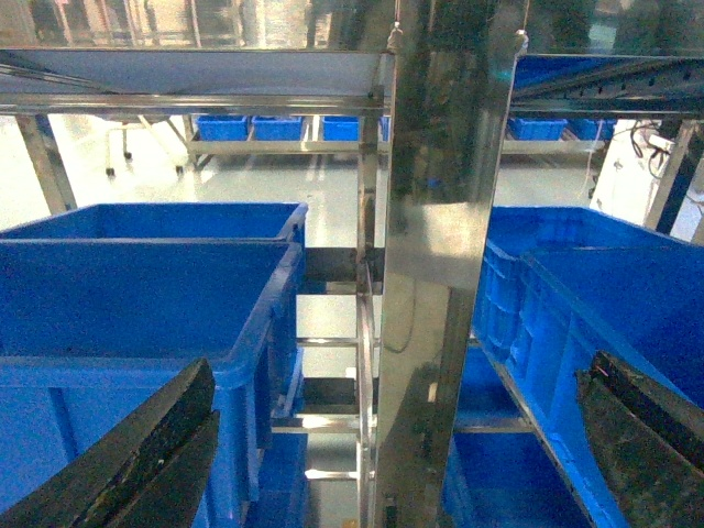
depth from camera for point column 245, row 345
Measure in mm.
331 millimetres

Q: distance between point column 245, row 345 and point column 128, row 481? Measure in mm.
268 millimetres

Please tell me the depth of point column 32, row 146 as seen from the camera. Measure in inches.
33.7 inches

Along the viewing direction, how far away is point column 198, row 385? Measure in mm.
91 millimetres

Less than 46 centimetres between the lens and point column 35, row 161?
no

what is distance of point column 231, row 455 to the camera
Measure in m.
0.339 metres

